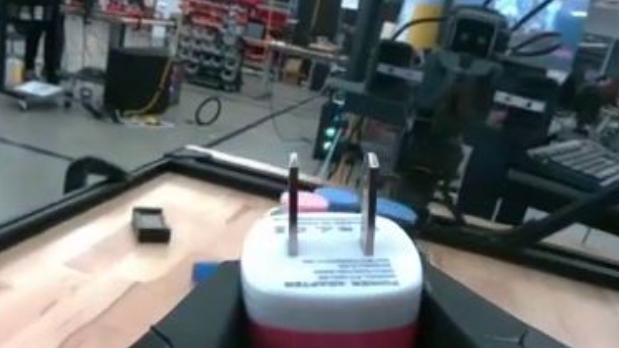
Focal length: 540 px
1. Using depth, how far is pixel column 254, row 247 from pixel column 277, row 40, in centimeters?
~564.3 cm
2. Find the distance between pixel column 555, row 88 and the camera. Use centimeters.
~56.8 cm
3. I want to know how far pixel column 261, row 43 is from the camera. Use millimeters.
~5465 mm
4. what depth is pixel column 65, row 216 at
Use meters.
~0.569 m
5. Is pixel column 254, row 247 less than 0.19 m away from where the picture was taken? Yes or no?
yes
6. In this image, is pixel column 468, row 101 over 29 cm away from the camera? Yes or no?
yes
